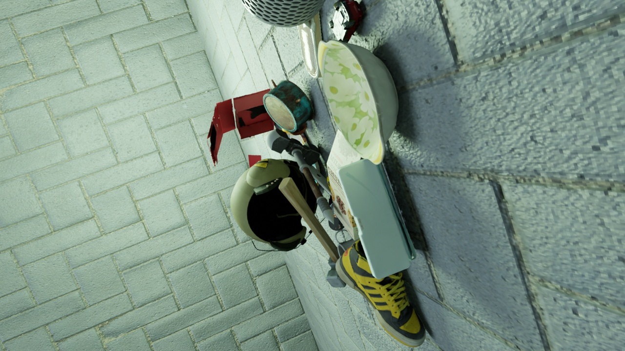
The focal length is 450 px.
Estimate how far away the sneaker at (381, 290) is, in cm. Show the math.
Edges: (346, 248), (424, 340)
Physical size across the line of sight ≈ 24.2 cm
Size in the image = √((424 - 346)² + (340 - 248)²) = 121 px
Distance from the camera = focal length × physical size / size in the image = 450 × 24.2 / 121 = 90.0 cm
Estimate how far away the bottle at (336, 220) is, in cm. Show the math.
Edges: (330, 204), (342, 229)
Physical size across the line of sight ≈ 7.2 cm
Size in the image = √((342 - 330)² + (229 - 204)²) = 28 px
Distance from the camera = focal length × physical size / size in the image = 450 × 7.2 / 28 = 115.7 cm
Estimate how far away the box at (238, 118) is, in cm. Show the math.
Edges: (206, 137), (272, 120)
Physical size across the line of sight ≈ 22.6 cm
Size in the image = √((272 - 206)² + (137 - 120)²) = 68 px
Distance from the camera = focal length × physical size / size in the image = 450 × 22.6 / 68 = 149.6 cm
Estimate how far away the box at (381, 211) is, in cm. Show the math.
Edges: (356, 161), (396, 273)
Physical size across the line of sight ≈ 20.2 cm
Size in the image = √((396 - 356)² + (273 - 161)²) = 119 px
Distance from the camera = focal length × physical size / size in the image = 450 × 20.2 / 119 = 76.4 cm
